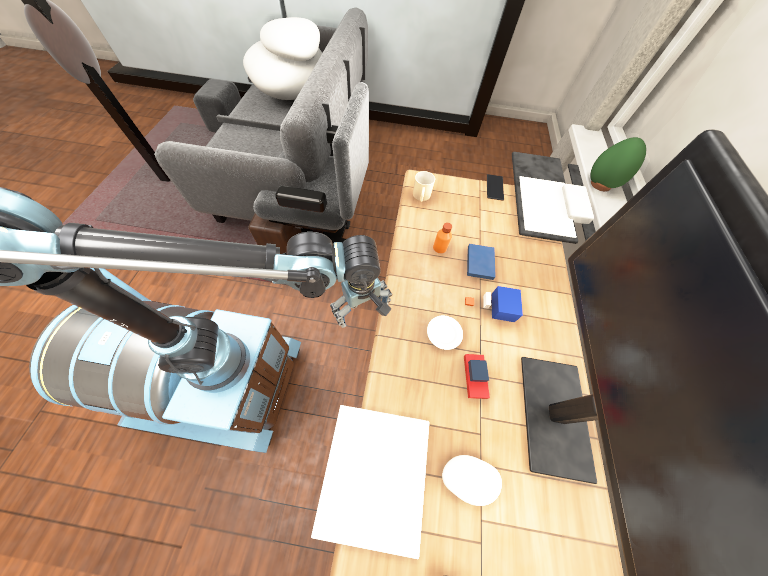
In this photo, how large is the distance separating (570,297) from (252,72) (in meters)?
2.187

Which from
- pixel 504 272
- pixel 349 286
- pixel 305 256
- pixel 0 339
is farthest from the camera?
pixel 0 339

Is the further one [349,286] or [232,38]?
[232,38]

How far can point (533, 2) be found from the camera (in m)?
2.255

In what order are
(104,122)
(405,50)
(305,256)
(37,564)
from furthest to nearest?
(104,122), (405,50), (37,564), (305,256)

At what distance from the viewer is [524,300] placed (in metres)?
1.036

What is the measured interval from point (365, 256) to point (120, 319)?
0.524m

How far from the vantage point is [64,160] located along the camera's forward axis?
2.332m

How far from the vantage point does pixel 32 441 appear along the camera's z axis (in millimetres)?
1388

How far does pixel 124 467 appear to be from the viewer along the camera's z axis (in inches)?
53.38

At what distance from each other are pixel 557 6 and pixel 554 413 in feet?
10.110

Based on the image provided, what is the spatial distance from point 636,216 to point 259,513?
1.760 m

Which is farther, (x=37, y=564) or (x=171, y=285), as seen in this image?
(x=171, y=285)

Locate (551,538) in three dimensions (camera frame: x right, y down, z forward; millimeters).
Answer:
(416, 621, 709)

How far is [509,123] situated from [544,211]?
223.6 centimetres

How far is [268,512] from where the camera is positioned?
130.2 cm

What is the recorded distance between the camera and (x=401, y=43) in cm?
227.5

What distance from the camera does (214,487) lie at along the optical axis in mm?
1336

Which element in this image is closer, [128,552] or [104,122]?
[128,552]

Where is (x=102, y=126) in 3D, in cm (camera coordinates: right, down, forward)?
(-252.7, -145.0, 256.5)

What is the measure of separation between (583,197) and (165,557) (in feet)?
7.773

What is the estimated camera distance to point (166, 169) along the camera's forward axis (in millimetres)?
1516

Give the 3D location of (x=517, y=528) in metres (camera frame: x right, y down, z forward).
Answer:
(0.334, 0.602, 0.715)
